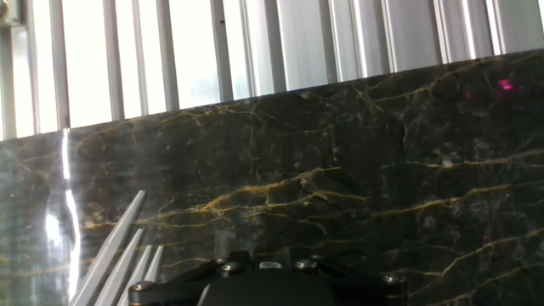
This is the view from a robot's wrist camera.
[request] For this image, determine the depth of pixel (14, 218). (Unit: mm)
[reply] 271
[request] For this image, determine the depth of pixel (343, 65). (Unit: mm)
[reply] 280
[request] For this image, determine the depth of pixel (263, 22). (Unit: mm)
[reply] 283
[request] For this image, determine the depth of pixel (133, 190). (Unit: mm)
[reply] 272
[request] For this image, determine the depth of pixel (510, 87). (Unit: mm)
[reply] 276
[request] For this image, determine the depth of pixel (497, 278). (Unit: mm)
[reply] 266
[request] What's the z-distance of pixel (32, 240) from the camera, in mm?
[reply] 270
